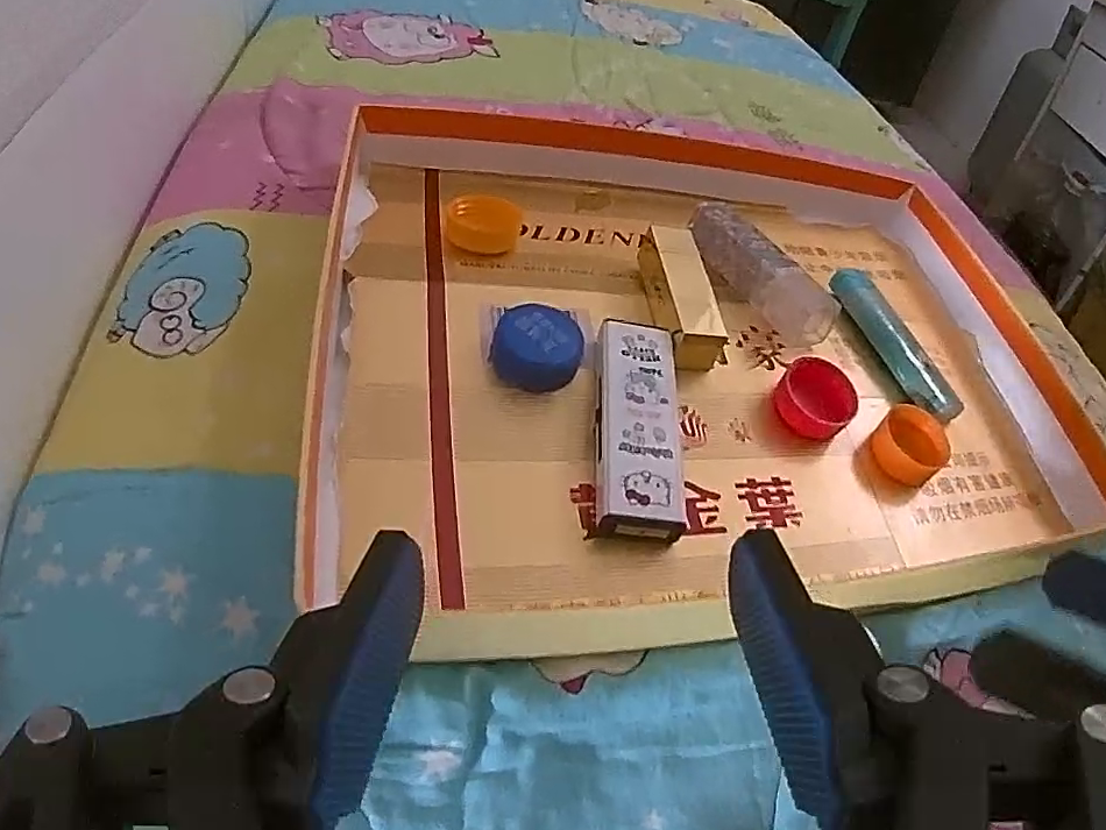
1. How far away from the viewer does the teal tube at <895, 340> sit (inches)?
11.1 in.
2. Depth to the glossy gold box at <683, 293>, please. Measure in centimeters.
25.5 cm.
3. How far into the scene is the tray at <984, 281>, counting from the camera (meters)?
0.316 m.
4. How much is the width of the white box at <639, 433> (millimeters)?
26 mm.
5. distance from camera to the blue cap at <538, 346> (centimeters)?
22.8 cm.
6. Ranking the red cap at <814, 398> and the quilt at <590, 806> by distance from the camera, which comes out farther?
The red cap.
